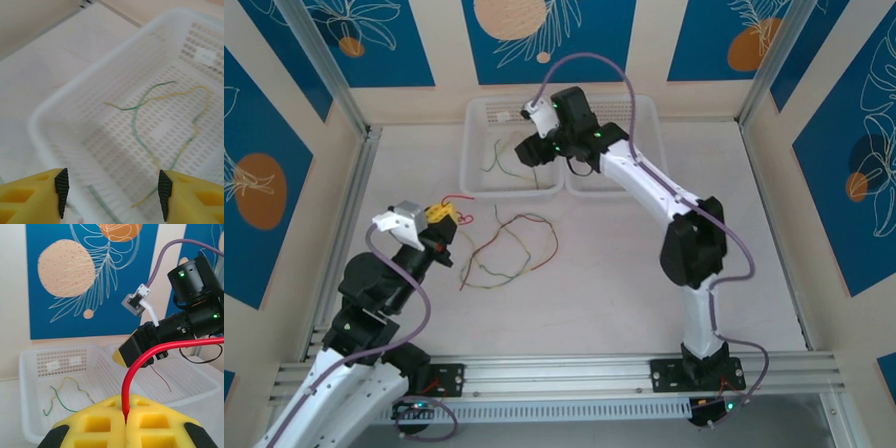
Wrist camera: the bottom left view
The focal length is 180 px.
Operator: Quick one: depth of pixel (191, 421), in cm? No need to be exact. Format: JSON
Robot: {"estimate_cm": 6}
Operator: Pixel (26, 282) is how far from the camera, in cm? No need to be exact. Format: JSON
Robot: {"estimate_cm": 54}
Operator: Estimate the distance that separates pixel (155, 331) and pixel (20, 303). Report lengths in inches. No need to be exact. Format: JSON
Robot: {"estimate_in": 17}
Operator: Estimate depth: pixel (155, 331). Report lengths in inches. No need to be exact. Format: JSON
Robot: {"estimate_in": 12}
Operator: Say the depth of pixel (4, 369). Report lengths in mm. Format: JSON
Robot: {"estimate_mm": 611}
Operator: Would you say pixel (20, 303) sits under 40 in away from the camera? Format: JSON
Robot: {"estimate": true}
